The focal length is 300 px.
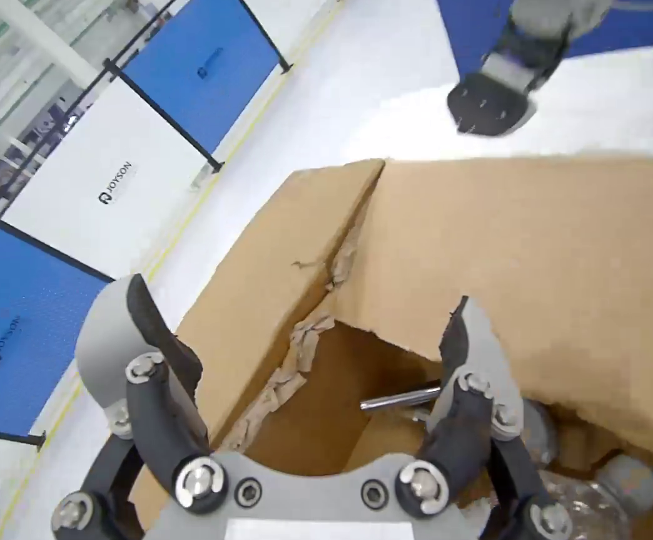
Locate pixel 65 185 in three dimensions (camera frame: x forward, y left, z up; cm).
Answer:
(208.6, 195.7, 63.9)

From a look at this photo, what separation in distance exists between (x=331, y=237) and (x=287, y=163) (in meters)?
2.212

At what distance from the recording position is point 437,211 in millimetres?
196

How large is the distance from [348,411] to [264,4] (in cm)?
394.7

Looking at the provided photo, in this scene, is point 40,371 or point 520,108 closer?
point 520,108

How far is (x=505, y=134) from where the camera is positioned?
0.711ft

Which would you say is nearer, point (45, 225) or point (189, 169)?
point (45, 225)

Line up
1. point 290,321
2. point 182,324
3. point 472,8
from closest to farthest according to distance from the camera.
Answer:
point 290,321 < point 182,324 < point 472,8

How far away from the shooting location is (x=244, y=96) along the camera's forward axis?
3042mm

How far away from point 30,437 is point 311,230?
3.288 m

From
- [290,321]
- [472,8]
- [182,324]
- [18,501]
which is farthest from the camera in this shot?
[18,501]

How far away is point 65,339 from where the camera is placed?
2207 millimetres

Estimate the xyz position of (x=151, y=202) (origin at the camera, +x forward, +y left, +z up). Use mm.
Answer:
(2556, 1546, 597)

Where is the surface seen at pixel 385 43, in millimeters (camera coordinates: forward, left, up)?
(2496, -484, 1851)

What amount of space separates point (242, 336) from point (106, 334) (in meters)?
0.141

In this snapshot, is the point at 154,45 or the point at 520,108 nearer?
the point at 520,108

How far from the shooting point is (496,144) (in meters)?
0.391

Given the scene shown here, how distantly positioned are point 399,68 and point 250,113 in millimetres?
1633

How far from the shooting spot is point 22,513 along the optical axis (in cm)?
174.4

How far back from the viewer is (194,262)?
2.234m

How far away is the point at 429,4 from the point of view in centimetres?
248.4

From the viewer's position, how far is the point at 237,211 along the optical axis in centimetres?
229.2

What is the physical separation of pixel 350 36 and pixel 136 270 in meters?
3.028
